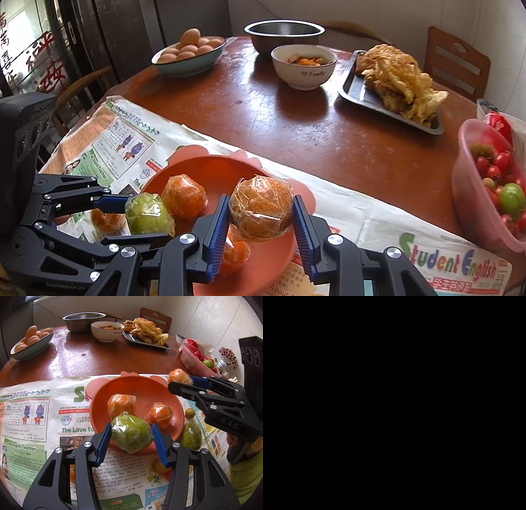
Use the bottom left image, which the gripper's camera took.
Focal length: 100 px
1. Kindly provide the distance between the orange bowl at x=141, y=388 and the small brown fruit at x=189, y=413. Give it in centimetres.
11.6 centimetres
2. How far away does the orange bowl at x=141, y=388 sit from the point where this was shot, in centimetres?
19.4 centimetres
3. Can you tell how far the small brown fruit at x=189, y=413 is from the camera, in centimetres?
18.8 centimetres
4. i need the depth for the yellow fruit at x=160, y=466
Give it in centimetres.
11.7 centimetres
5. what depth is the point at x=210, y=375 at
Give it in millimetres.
268 millimetres
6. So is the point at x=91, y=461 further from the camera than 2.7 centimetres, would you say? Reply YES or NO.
YES
